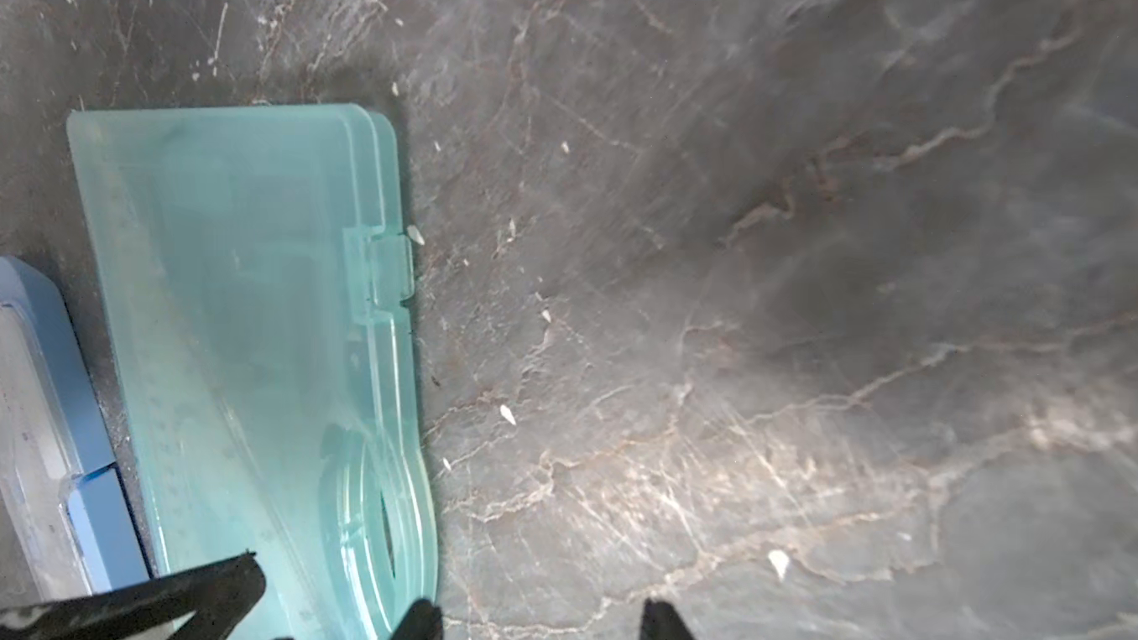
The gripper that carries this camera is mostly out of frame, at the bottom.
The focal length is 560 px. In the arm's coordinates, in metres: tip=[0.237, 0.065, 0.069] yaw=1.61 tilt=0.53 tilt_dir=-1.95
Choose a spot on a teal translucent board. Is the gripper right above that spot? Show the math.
Teal translucent board: pixel (244, 216)
Spot straight below the gripper: (662, 457)
Error right in the image ≈ -0.153 m
Error up in the image ≈ 0.050 m
Image right, in the arm's axes = (cos(yaw), sin(yaw)) = (cos(1.61), sin(1.61)) = (-0.039, 0.999)
Image up, in the arm's axes = (-sin(yaw), cos(yaw)) = (-0.999, -0.039)
Move = error right · image right + error up · image up = -0.153 · (-0.039, 0.999) + 0.050 · (-0.999, -0.039) = (-0.044, -0.155) m
Target = tip + move = (0.237, 0.065) + (-0.044, -0.155) = (0.193, -0.090) m
Length of the move = √((-0.044)² + (-0.155)²) = 0.161 m
Lined up (within 0.02 m)? 0.161 ≥ 0.02, so no
